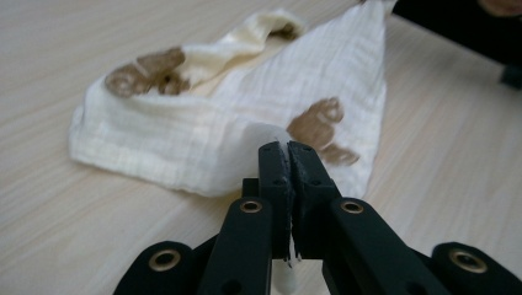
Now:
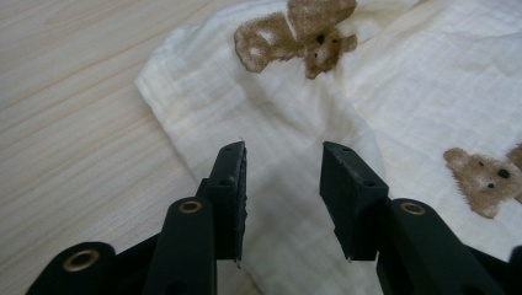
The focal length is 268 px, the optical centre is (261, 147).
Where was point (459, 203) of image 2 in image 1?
hidden
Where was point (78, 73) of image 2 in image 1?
[10, 121]
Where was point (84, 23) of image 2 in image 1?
[17, 85]
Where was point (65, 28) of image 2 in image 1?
[0, 89]
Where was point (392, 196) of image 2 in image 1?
hidden
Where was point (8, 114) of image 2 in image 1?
out of view
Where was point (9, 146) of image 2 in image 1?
out of view
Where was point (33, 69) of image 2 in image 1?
out of view
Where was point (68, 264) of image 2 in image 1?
on the gripper
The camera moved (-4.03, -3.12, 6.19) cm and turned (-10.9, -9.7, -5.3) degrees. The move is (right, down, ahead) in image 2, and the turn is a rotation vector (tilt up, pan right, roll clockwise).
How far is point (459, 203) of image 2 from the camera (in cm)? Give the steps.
Same point in image 1: hidden, so can't triangulate
Estimated depth: about 12.4 cm
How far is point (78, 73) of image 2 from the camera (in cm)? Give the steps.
Same point in image 1: (10, 121)
Lens distortion: small
Without the rotation = (10, 121) rotated by (10.9, 9.7, 5.3) degrees = (81, 55)
Disparity in y = 55 - 73 = -18 px
Pixels from centre = 55 - 147 = -92 px
Depth = (focal length * move down - pixels from centre * move ahead) / disparity = (268 * (-3.12) - (-92) * 6.19) / (-18) = (-836.16 - (-569.48)) / (-18) = -266.68 / (-18) = 14.8 cm
